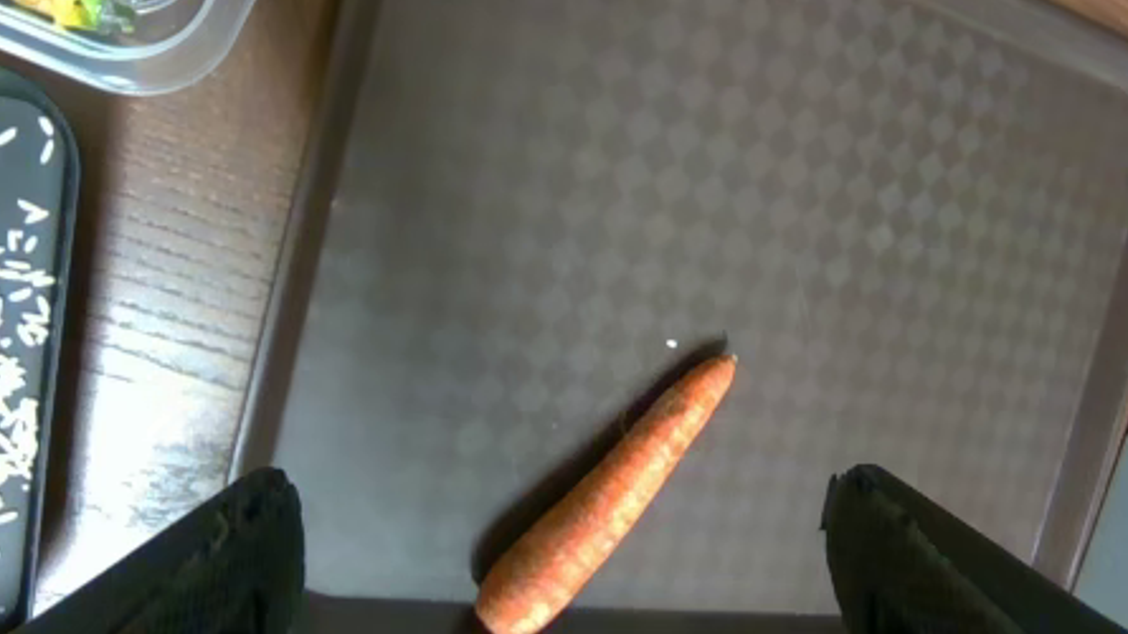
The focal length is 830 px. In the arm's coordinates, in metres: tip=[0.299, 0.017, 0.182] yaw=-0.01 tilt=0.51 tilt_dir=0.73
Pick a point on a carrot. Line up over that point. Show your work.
Carrot: at (533, 584)
Where the gripper would land: (334, 253)
Offset right in the picture ~ 0.062 m
Offset up in the picture ~ -0.115 m
Picture right, in the arm's axes = (cos(yaw), sin(yaw)) = (cos(-0.01), sin(-0.01)) = (1.000, -0.010)
Picture up, in the arm's axes = (-sin(yaw), cos(yaw)) = (0.010, 1.000)
Move = offset right * picture right + offset up * picture up = 0.062 * (1.000, -0.010) + (-0.115) * (0.010, 1.000) = (0.061, -0.116) m
Goal = tip + move = (0.299, 0.017) + (0.061, -0.116) = (0.360, -0.099) m
Length of the move = sqrt(0.061**2 + (-0.116)**2) = 0.131 m
Lined up already (within 0.02 m)? 0.131 >= 0.02, so no
